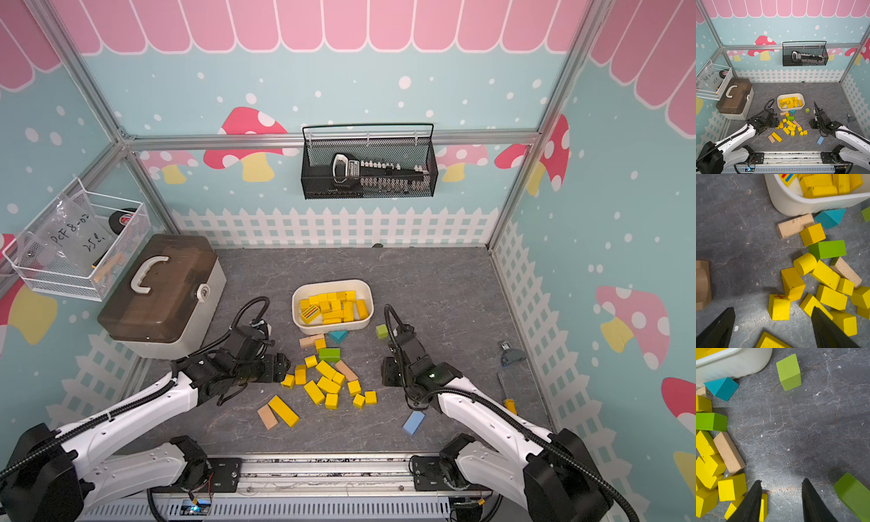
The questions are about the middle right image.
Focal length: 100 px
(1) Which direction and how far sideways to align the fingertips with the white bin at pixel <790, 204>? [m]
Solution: right: 0.027 m
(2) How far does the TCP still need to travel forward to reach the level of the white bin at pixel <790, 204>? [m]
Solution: around 0.104 m
